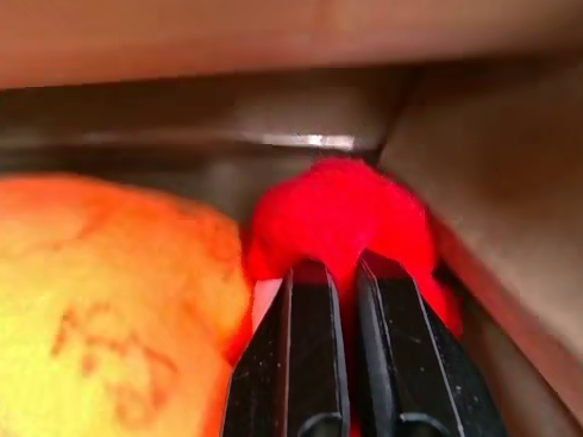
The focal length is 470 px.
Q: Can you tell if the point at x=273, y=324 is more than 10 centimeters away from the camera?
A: No.
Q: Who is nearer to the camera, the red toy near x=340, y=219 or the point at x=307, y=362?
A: The point at x=307, y=362.
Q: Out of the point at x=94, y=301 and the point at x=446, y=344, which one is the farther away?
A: The point at x=94, y=301.
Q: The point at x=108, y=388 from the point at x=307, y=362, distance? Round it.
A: 4 centimeters.
